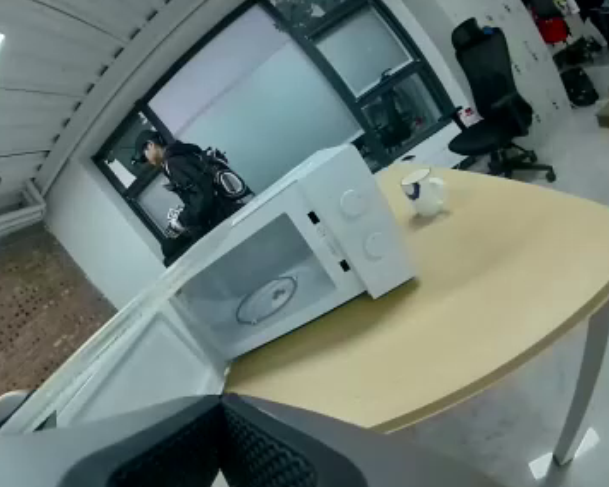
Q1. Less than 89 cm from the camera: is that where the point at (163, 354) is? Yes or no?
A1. Yes.

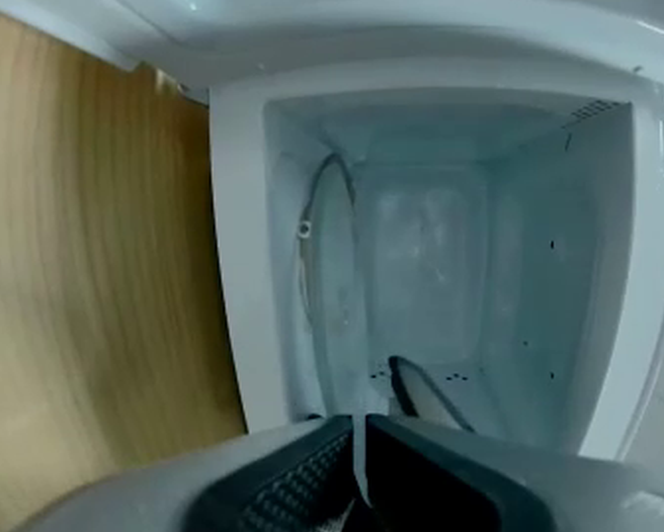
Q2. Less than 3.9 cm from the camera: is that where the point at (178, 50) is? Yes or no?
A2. No.

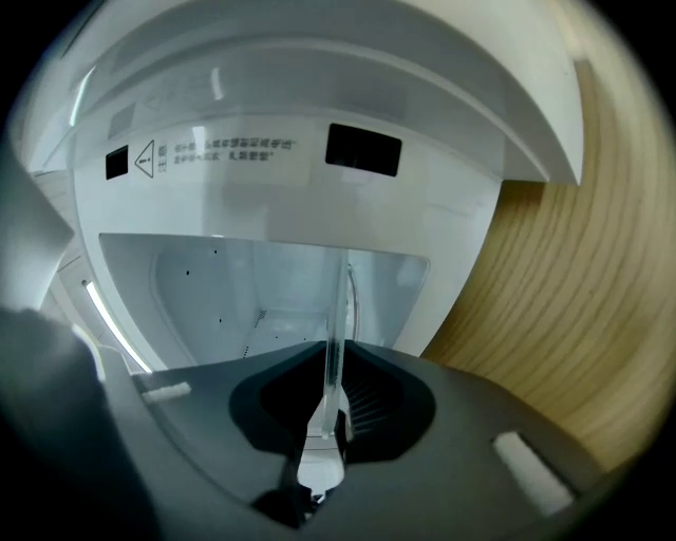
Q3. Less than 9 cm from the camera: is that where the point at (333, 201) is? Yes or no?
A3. Yes.

